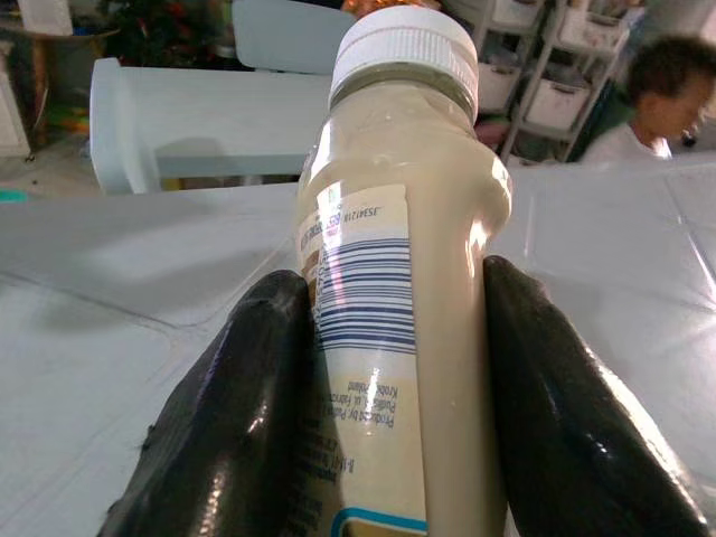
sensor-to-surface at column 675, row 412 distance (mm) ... 179
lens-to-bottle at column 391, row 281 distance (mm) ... 74
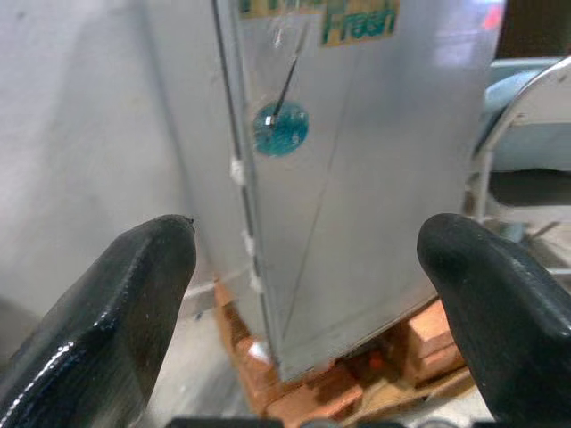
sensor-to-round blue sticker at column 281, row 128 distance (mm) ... 431
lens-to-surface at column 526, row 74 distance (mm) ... 724
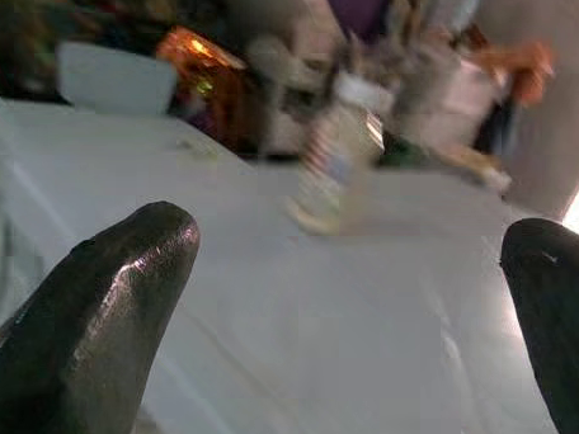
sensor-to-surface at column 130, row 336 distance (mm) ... 74
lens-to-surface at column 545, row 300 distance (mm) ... 84
